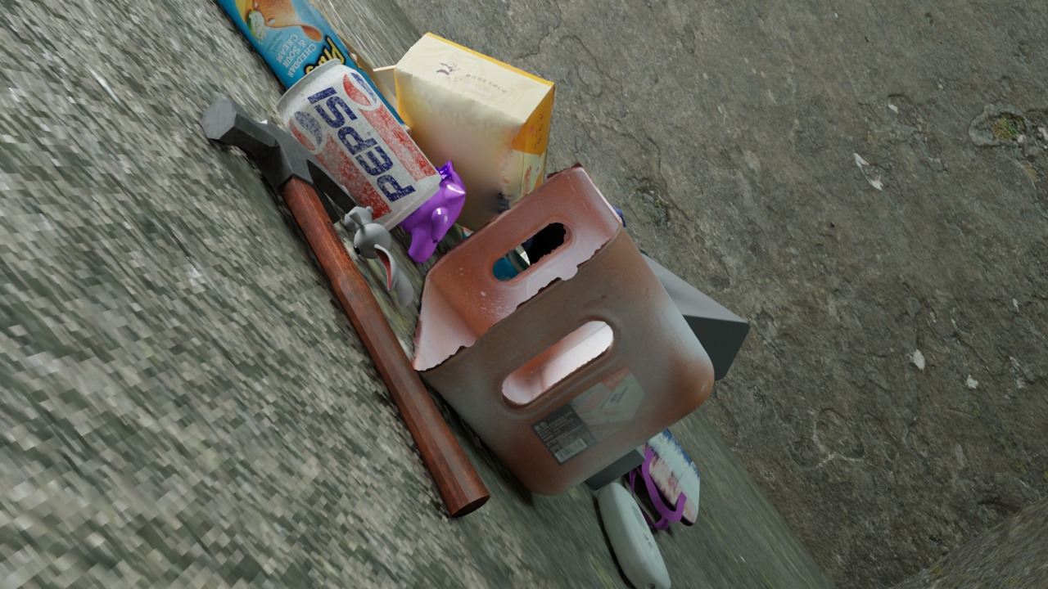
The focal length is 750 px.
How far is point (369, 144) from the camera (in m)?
0.603
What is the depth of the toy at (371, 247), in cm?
58.9
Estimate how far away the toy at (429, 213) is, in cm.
71.8
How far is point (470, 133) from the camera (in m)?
0.739
